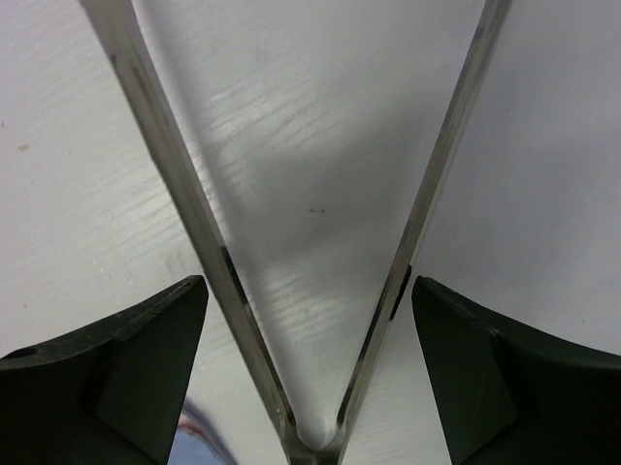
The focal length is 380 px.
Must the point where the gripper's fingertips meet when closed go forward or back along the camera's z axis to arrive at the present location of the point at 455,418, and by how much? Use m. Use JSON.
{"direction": "back", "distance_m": 0.045}

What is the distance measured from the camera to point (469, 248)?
148 millimetres

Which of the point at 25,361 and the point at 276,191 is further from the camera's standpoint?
the point at 276,191

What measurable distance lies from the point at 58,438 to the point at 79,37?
0.135 m

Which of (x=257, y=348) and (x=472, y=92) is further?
(x=257, y=348)

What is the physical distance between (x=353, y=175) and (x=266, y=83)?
0.151ft

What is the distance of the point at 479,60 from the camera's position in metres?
0.128

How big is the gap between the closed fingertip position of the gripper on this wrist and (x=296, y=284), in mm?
12

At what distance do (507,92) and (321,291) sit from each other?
10.1cm

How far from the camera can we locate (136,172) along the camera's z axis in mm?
152

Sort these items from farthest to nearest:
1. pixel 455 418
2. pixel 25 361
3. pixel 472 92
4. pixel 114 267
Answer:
pixel 114 267 > pixel 472 92 > pixel 455 418 > pixel 25 361

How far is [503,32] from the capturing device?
125 mm

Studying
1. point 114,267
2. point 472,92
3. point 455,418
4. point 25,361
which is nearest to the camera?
point 25,361

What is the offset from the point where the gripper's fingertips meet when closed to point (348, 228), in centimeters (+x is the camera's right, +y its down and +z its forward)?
(1.6, -2.2, 0.1)

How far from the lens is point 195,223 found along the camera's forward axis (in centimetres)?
15.6

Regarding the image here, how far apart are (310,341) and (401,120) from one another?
98 millimetres

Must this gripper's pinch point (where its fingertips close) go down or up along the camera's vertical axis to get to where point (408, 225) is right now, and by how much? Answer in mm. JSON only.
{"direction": "up", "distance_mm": 23}

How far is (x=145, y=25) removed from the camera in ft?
0.443

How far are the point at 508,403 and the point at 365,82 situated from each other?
0.106 meters

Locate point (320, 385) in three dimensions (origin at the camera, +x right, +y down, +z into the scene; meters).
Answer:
(0.006, 0.070, 0.174)

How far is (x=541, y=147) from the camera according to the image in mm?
135

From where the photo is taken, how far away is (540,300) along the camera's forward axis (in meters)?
0.152

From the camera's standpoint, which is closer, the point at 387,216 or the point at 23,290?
the point at 387,216

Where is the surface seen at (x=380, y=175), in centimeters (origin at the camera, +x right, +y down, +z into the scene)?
(2.8, -2.1, 14.3)

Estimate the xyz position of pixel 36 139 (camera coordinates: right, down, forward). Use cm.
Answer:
(-10.8, -3.6, 15.1)

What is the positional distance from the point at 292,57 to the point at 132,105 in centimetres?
6.3

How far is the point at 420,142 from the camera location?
0.454 feet
